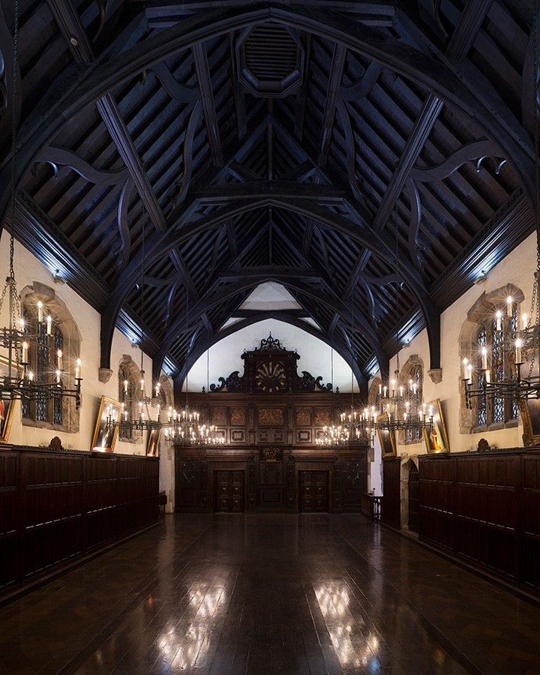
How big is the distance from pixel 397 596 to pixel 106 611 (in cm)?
369

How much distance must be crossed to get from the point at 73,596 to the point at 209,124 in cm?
803

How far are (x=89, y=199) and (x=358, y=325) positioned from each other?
31.3 feet

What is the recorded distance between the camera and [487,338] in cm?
1047

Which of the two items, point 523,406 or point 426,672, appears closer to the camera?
point 426,672

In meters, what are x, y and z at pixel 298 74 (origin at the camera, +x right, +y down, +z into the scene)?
(0.49, -4.62, 10.20)

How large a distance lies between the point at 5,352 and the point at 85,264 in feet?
11.0

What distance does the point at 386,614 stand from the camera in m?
6.72

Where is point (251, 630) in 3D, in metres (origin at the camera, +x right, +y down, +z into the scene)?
(-0.19, 3.06, 6.07)

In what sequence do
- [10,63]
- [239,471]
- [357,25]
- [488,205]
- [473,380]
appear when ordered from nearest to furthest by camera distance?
1. [10,63]
2. [357,25]
3. [488,205]
4. [473,380]
5. [239,471]

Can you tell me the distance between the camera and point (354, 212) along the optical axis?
40.5 feet

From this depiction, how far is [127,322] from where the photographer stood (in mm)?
14688

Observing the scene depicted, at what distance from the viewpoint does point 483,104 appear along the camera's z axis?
7258 mm

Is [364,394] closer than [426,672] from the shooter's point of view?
No

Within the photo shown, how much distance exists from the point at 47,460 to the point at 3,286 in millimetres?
2765

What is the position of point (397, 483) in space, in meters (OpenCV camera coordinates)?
(3.44, 3.95, 15.74)

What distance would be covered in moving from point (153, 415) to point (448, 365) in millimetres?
9994

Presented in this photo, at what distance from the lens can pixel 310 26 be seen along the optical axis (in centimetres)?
777

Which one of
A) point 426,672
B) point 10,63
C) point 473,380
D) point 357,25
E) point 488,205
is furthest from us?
point 473,380

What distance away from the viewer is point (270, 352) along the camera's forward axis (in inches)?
869

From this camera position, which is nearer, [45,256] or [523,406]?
[523,406]

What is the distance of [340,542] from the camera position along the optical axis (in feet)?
43.6

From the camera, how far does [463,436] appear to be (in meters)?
11.0
